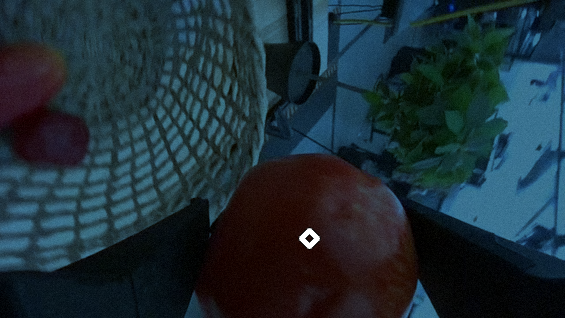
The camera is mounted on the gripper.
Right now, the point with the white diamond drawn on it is 3.5 cm from the gripper tips.
